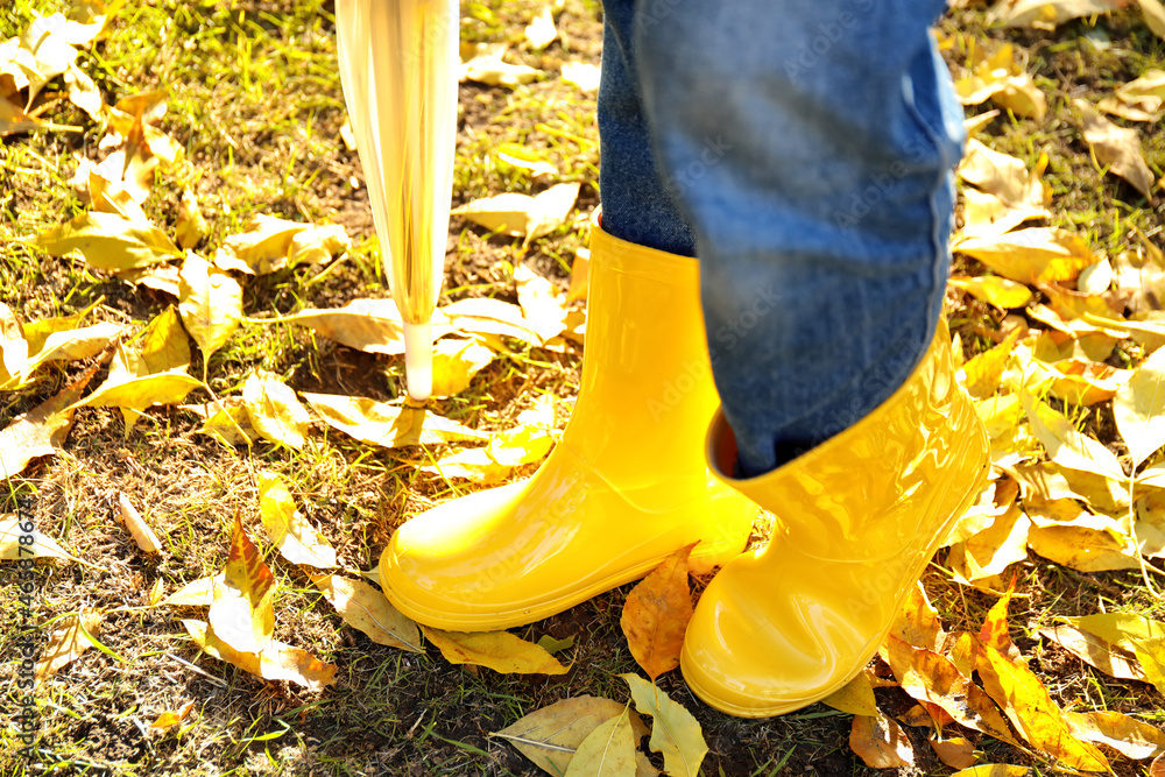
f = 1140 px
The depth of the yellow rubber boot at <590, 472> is 71.6cm.
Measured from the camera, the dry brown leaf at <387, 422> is 82.3cm away.
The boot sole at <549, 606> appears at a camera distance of 72.1cm.
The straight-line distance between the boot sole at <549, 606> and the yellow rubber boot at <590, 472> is 8.9cm.
